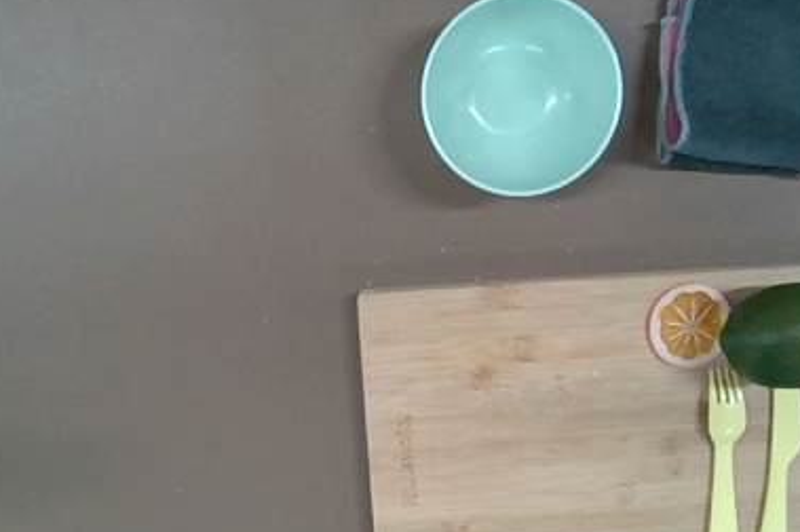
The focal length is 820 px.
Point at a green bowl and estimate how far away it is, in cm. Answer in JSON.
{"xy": [524, 89], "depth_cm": 52.3}
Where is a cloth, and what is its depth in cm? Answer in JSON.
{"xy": [754, 20], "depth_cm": 51.0}
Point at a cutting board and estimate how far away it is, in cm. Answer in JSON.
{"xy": [539, 448], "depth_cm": 56.9}
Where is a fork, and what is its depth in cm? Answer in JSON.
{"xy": [725, 421], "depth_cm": 55.6}
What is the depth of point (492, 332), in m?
0.553
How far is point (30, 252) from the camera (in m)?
0.553
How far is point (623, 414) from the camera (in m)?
0.564
